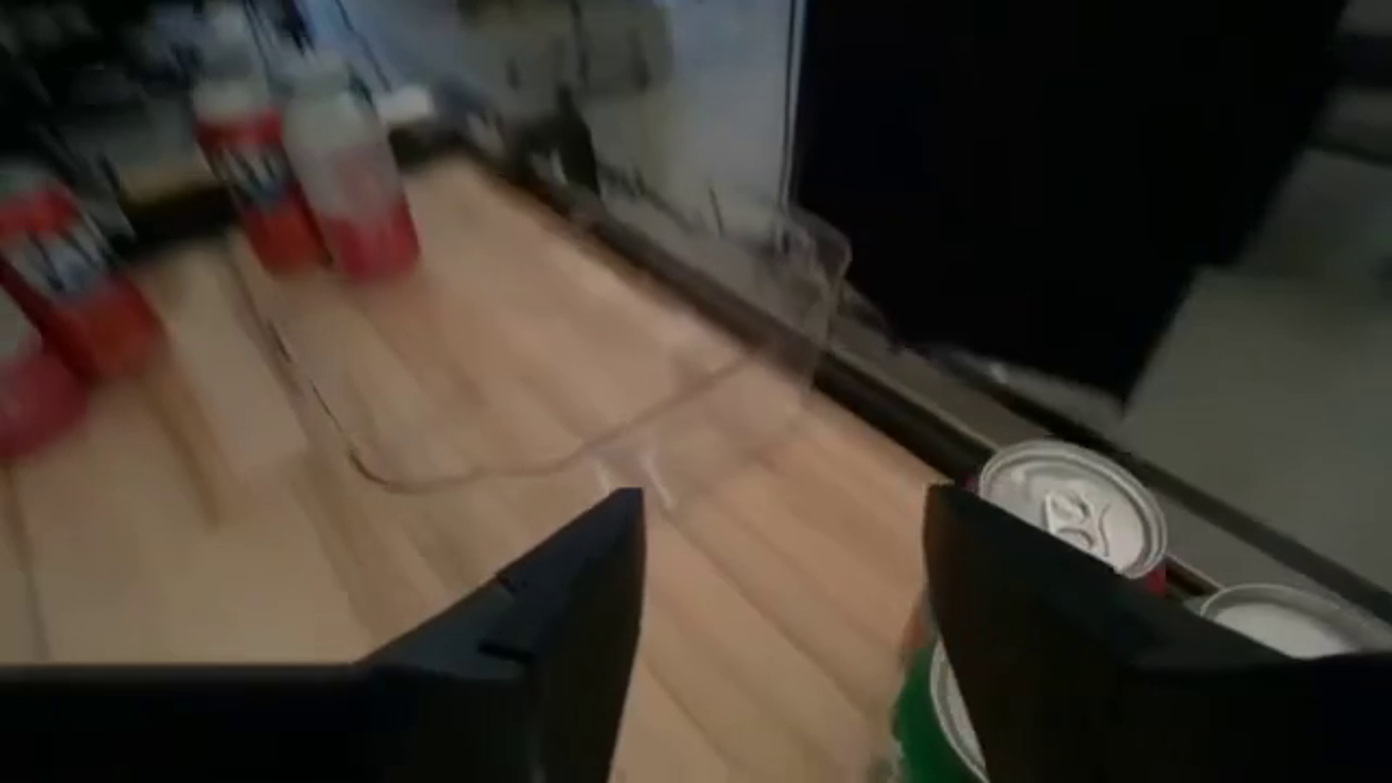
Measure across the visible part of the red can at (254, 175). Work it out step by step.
Actual size ≈ 13.5 cm
Endpoints: (223, 81), (287, 273)
Apparent size = √((287 - 223)² + (273 - 81)²) = 202 px
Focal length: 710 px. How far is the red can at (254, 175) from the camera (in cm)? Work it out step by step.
Depth = focal length · actual size / apparent size = 710 · 13.5 / 202 = 47.5 cm
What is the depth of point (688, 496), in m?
0.38
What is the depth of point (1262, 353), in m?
1.30
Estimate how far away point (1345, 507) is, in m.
1.23
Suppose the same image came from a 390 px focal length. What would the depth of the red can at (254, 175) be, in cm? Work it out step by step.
Depth = focal length · actual size / apparent size = 390 · 13.5 / 202 = 26.1 cm
